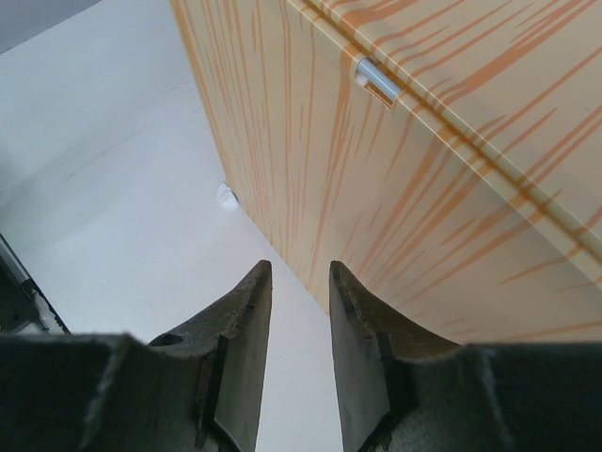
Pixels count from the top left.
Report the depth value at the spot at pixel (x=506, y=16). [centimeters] That's 10.7 cm.
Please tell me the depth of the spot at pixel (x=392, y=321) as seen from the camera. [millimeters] About 87 mm from the camera.
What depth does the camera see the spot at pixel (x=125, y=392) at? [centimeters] Close to 3.2 cm.
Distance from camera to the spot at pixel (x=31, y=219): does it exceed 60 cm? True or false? false
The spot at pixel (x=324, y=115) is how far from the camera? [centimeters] 13.8 cm, roughly.
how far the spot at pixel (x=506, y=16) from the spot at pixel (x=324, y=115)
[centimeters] That's roughly 6.4 cm.
